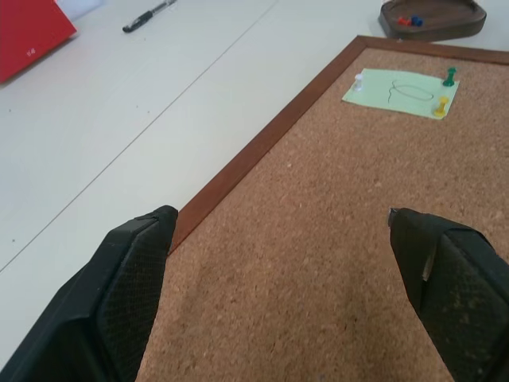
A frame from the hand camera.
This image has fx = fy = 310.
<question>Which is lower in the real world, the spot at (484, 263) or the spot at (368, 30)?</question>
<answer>spot at (368, 30)</answer>
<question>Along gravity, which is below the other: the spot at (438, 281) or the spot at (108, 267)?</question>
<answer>spot at (438, 281)</answer>
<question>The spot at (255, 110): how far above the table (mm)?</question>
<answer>0</answer>
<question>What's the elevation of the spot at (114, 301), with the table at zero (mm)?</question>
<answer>99</answer>
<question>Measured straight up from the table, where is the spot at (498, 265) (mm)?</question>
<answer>89</answer>
